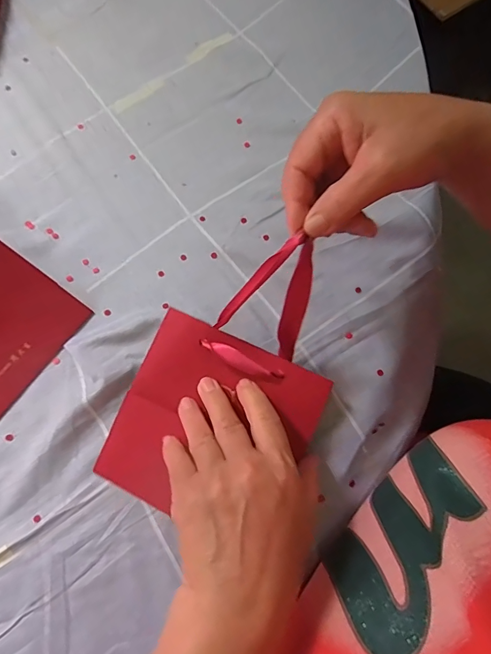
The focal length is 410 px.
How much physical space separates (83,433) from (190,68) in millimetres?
372

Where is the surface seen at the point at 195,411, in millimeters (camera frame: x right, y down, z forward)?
(-35, 60, 301)

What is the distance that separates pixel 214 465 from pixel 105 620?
15.0cm

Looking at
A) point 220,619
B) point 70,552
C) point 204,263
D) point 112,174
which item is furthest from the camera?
point 112,174

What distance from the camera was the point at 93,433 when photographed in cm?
33.1

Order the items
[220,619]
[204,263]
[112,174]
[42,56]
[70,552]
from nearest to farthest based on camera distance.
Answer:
[220,619] < [70,552] < [204,263] < [112,174] < [42,56]

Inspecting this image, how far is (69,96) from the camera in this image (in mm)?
431

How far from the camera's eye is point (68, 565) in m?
0.307

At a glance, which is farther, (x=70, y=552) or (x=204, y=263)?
(x=204, y=263)

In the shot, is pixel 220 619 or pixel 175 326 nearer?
pixel 220 619

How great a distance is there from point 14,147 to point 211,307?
26.4 cm

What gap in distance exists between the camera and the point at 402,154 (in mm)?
213

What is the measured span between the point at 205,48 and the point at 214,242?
23.4 cm

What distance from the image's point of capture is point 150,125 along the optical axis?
413 millimetres

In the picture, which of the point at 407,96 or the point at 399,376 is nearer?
the point at 407,96

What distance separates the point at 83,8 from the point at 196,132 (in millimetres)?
224

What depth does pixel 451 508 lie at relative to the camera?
0.236 m

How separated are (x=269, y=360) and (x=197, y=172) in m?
0.203

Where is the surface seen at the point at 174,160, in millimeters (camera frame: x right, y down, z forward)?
(-68, -161, 400)

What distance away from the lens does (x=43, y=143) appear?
0.417 m

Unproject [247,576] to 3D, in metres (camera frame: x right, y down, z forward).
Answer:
(0.002, 0.126, 0.214)

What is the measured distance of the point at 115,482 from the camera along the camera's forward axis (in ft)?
1.042

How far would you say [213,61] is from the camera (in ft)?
1.408
